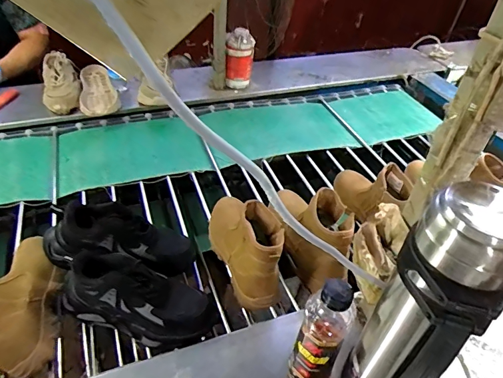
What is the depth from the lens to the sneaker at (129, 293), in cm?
67.4
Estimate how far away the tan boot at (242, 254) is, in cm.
77.3
